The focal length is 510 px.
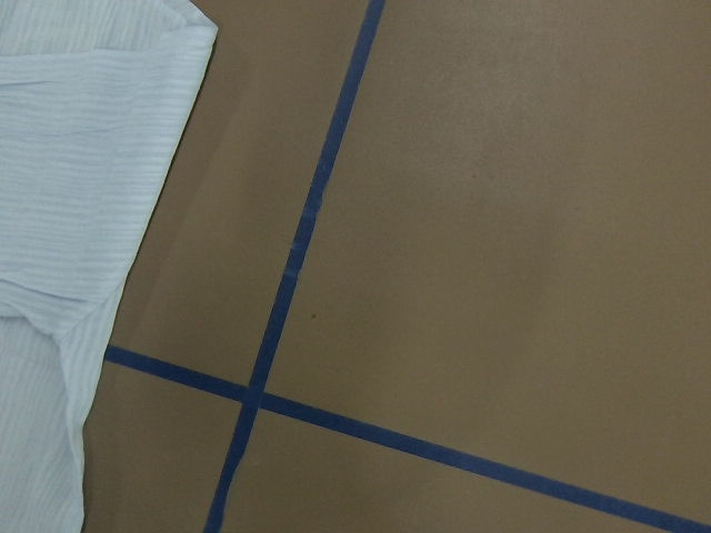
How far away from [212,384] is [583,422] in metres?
0.221

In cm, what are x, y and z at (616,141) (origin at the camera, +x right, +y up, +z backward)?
(15.8, 7.5, -31.3)

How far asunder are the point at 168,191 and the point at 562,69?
25.5 cm

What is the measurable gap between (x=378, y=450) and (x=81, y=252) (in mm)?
212

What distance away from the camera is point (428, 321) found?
1.010 feet

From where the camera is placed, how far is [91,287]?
0.302 meters

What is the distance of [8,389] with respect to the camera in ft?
1.012

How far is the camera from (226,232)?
1.032 ft

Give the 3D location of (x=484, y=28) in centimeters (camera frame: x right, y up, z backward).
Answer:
(8.0, 14.8, -32.0)

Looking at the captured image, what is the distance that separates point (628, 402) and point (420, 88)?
22.6cm

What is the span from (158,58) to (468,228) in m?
0.215

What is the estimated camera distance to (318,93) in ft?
1.049

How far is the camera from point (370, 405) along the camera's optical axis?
0.305m

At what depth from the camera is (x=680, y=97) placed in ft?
1.032

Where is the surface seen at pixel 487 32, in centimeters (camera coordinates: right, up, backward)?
(8.1, 14.5, -32.0)

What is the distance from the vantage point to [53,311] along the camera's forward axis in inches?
11.94

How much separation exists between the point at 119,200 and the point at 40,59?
4.29 inches

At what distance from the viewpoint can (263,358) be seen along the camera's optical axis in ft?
1.012
